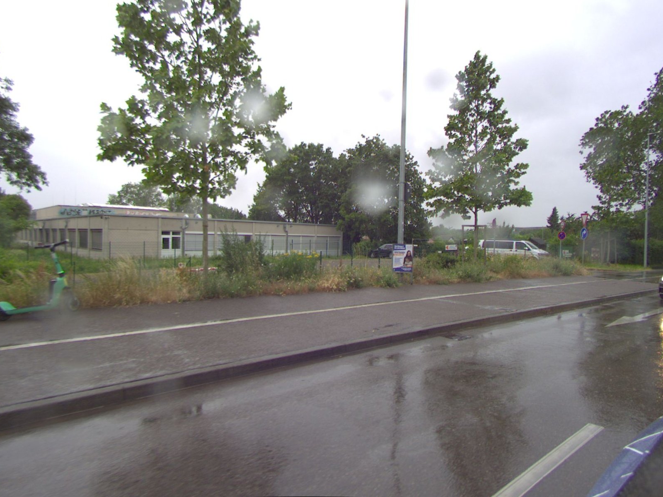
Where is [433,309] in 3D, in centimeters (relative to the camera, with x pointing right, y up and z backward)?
(216, -125, -893)

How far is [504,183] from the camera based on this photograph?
18.6 meters

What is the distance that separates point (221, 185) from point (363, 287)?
4.76 m

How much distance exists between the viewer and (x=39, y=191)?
30.4 meters

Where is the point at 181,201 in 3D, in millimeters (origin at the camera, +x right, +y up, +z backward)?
(-3843, 1161, -10319)

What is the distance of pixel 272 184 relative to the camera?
64551mm

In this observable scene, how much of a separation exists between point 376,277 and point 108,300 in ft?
25.0

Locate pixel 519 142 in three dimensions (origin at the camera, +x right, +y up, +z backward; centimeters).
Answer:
(747, 410, -1688)

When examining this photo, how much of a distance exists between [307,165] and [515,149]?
45.2 meters

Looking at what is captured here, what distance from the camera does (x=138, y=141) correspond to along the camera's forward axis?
8.54 m

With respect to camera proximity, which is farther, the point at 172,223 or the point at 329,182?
the point at 329,182

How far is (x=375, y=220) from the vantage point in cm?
5832

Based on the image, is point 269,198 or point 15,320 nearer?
point 15,320

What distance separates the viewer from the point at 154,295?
8186 mm

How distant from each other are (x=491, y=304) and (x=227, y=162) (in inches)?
277

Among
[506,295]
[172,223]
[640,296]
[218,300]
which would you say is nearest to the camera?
[218,300]

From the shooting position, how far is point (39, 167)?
30.2m

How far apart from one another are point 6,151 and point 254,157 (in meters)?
28.0

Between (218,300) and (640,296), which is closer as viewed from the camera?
(218,300)

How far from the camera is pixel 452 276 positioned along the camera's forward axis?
14.2 m

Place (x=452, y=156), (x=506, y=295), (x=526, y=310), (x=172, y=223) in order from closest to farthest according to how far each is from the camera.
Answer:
(x=526, y=310) < (x=506, y=295) < (x=452, y=156) < (x=172, y=223)

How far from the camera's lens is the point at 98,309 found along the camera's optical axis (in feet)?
23.2

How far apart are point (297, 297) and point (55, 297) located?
4.80m
